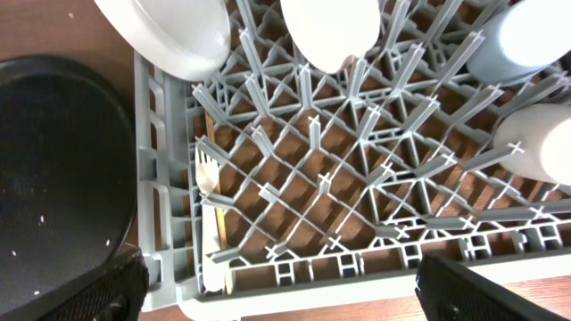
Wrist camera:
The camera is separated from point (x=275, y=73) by 365 mm.
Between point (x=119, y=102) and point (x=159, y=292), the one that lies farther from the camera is point (x=119, y=102).
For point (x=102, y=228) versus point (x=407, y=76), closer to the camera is point (x=407, y=76).
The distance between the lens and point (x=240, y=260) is 319 mm.
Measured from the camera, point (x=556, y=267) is 268 mm away.
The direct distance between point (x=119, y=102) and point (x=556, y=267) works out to 520 mm.
